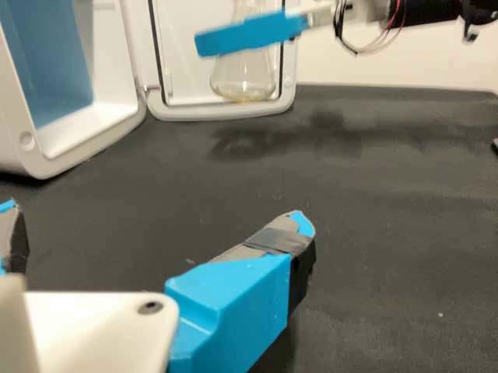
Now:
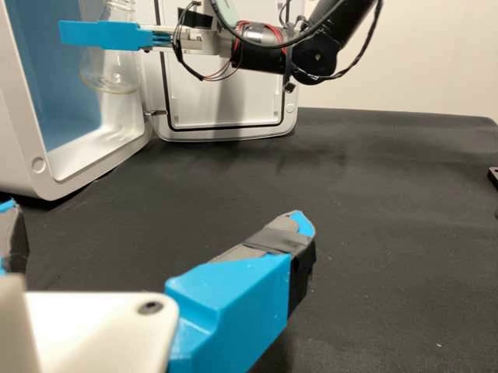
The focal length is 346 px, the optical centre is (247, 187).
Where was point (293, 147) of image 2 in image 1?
[292, 123]
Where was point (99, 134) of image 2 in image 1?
[92, 110]
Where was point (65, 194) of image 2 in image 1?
[56, 173]
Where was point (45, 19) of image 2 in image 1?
out of view
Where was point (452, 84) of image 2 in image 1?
[455, 56]
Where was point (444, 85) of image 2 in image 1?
[447, 57]
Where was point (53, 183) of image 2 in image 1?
[43, 160]
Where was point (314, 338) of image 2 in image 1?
[312, 309]
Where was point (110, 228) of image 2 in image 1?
[103, 205]
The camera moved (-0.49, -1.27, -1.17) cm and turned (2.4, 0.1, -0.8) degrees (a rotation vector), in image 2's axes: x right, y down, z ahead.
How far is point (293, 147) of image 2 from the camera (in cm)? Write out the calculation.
Match in image 1: (292, 123)
Lens distortion: small
Without the rotation = (292, 123) rotated by (-2.4, -0.1, 0.8) degrees = (292, 139)
Shift in y = 139 - 147 = -8 px, too small to triangulate
Estimated depth ≈ 61.2 cm
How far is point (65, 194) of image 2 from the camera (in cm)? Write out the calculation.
Match in image 1: (56, 173)
Lens distortion: small
Without the rotation = (56, 173) rotated by (-2.4, -0.1, 0.8) degrees = (56, 185)
Shift in x = 56 - 65 = -9 px, too small to triangulate
Estimated depth ≈ 44.0 cm
